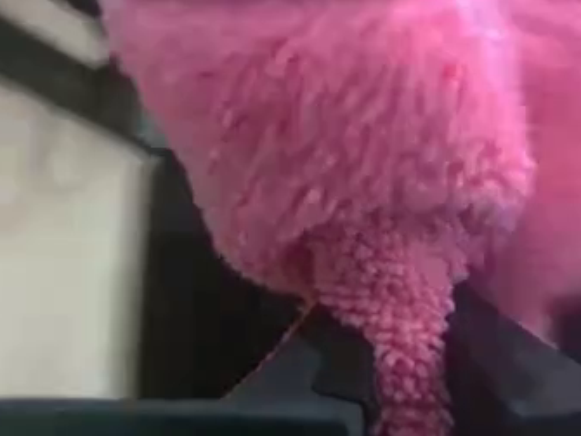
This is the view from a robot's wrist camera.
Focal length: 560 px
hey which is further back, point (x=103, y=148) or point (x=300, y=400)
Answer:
point (x=103, y=148)
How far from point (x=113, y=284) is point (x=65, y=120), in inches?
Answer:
6.6
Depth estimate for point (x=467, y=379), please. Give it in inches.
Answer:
2.6
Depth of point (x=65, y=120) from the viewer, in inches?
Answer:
20.9
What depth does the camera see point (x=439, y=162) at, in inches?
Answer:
3.1
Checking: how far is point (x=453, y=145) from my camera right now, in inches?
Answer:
3.0
